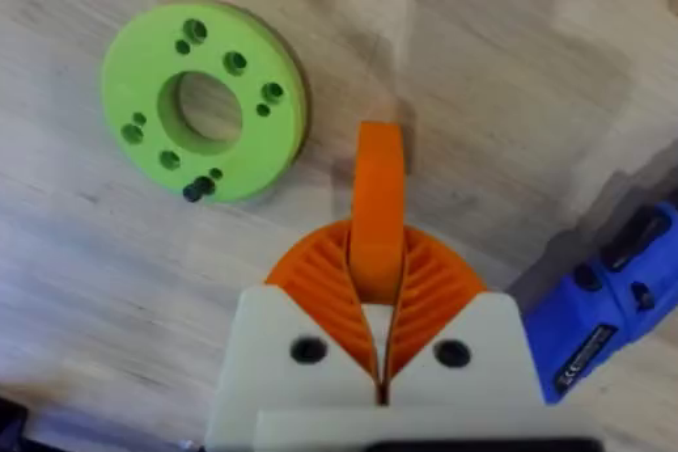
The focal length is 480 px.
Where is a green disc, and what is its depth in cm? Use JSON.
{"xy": [182, 39], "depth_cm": 20.6}
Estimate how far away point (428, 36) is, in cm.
21.9
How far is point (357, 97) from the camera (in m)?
0.23
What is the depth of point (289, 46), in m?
0.22
